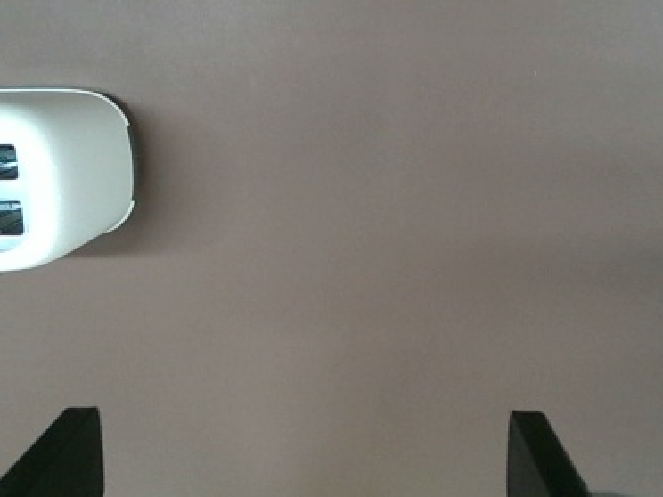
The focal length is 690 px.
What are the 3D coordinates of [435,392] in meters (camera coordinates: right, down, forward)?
(0.103, 0.140, 0.689)

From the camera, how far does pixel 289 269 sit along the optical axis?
2.185 feet

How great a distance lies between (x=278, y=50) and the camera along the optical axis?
0.613 meters

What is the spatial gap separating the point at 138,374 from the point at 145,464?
9.8cm

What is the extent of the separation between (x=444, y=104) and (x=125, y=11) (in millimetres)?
301

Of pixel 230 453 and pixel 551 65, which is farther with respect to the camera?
pixel 230 453

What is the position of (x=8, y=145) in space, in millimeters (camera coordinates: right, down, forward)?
(-233, -75, 496)

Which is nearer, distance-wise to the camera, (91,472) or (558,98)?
(91,472)

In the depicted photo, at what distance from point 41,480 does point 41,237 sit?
422mm

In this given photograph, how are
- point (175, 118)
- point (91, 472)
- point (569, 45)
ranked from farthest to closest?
point (175, 118) > point (569, 45) > point (91, 472)

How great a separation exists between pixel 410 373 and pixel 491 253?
142 mm

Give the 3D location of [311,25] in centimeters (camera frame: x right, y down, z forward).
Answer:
(-1.8, -20.0, 60.6)

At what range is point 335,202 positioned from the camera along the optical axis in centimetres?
64.6

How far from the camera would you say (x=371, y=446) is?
2.324ft

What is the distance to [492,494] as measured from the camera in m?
0.713

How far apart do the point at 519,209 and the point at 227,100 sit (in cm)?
28.8

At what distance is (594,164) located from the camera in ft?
2.040

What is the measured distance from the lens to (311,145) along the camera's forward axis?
0.634 m

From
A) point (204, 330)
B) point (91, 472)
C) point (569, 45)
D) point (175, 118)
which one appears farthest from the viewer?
point (204, 330)

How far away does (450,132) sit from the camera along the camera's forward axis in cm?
62.3

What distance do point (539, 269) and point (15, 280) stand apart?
508 millimetres

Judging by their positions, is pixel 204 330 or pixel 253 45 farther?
pixel 204 330

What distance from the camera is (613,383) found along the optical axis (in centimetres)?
67.5
